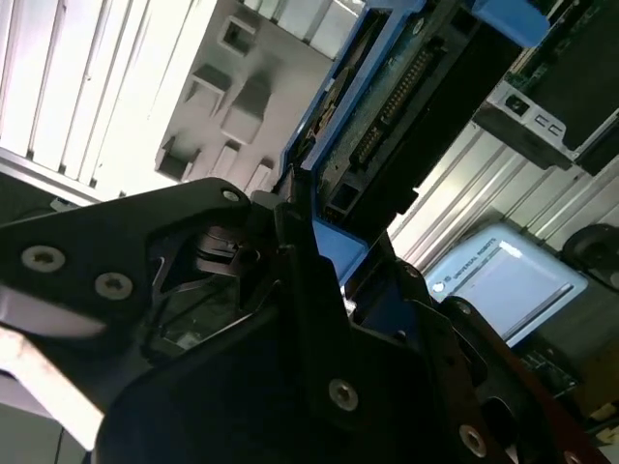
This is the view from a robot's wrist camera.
From the lens, the disk near (x=386, y=106) is about twelve centimetres away.
The distance of the disk near (x=386, y=106) from the spot at (x=411, y=15) is about four centimetres.
In this image, the depth of the spot at (x=316, y=62) is roughly forty-two centimetres.
The segment joining the spot at (x=575, y=294) and the spot at (x=316, y=62) has a length of fifty-two centimetres.
In this image, the depth of the spot at (x=73, y=367) is roughly six centimetres.
